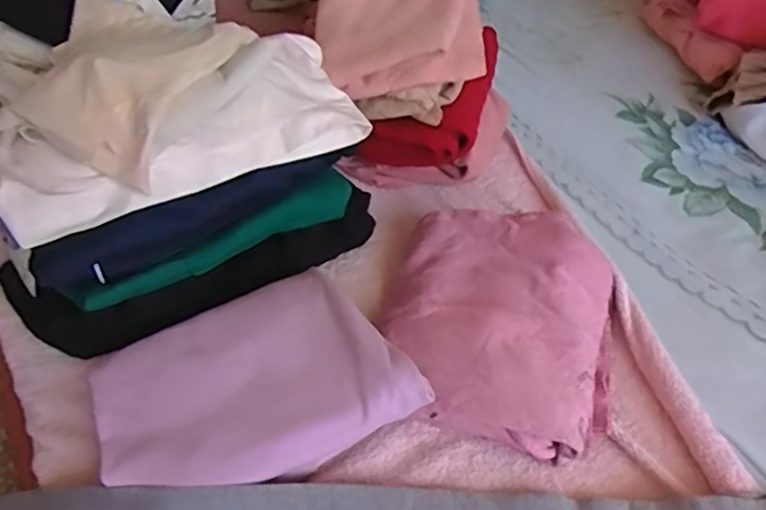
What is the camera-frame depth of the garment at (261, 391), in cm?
45.1
